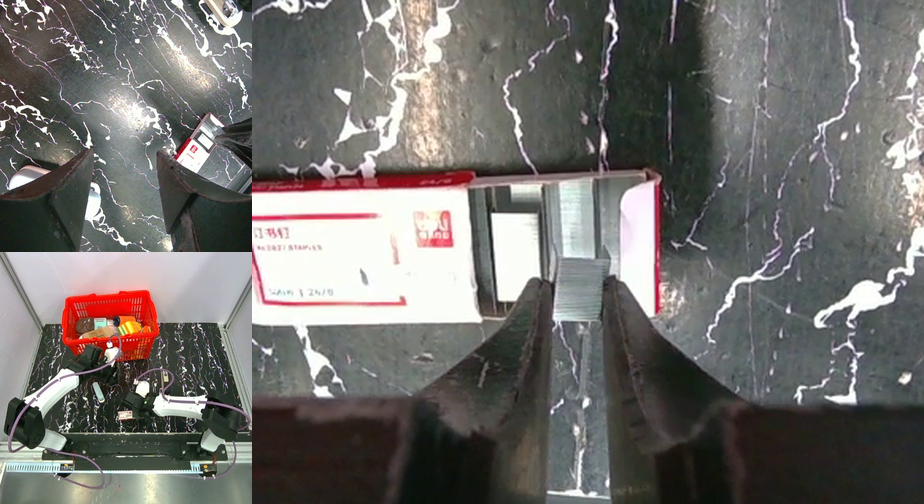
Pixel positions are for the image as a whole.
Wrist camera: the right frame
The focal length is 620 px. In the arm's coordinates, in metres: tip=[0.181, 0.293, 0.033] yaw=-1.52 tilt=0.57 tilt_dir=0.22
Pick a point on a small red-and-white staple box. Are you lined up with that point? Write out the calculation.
Small red-and-white staple box: pixel (353, 248)
Going straight down, the gripper lands at: (581, 300)
Offset right in the picture ≈ -0.062 m
Offset up in the picture ≈ 0.007 m
Picture right, in the arm's axes = (cos(yaw), sin(yaw)) = (cos(-1.52), sin(-1.52)) = (0.051, -0.999)
Picture up, in the arm's axes = (-sin(yaw), cos(yaw)) = (0.999, 0.051)
Move = offset right × picture right + offset up × picture up = -0.062 × (0.051, -0.999) + 0.007 × (0.999, 0.051) = (0.004, 0.062) m
New position = tip + move = (0.181, 0.293) + (0.004, 0.062) = (0.185, 0.355) m
Length of the move = √(0.004² + 0.062²) = 0.062 m
Lined up (within 0.02 m)? 0.062 ≥ 0.02, so no
